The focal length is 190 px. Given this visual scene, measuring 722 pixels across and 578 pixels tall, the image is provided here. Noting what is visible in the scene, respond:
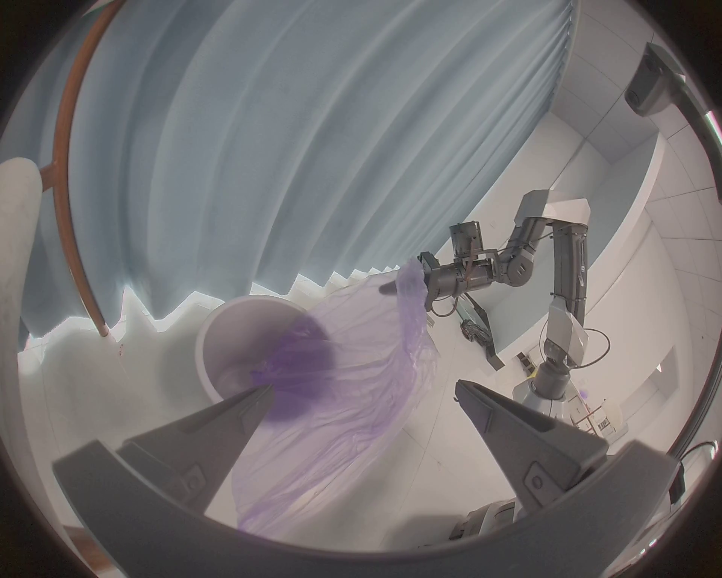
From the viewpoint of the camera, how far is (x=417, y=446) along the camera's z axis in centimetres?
52.4

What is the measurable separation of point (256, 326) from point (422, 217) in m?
1.077

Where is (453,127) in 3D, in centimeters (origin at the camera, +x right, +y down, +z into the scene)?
(35.9, -63.2, 57.5)

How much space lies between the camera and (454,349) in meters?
1.176

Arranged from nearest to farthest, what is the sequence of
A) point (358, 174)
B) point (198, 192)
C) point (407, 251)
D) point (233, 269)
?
point (198, 192), point (233, 269), point (358, 174), point (407, 251)

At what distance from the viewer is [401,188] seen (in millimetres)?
703

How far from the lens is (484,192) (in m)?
1.878

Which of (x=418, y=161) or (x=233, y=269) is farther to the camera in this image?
(x=418, y=161)

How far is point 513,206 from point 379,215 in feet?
7.365

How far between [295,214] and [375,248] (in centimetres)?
58.1

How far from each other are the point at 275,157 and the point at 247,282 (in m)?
0.295

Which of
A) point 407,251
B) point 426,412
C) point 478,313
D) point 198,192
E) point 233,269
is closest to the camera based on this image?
point 198,192

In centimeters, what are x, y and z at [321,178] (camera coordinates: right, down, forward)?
(-9.4, -26.3, 41.8)

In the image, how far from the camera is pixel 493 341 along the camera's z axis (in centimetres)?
160.1

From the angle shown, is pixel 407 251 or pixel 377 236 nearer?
pixel 377 236

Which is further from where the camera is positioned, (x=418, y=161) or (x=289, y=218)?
(x=418, y=161)

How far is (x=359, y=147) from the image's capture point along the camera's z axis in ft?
1.269

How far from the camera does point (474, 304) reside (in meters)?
2.257

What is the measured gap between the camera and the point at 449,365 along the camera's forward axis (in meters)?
1.002

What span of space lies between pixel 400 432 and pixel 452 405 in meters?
0.363

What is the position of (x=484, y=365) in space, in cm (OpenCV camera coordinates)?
(97.4, 59.1, 131.5)

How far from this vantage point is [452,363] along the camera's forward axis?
1.033 metres

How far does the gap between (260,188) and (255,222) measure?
68 mm
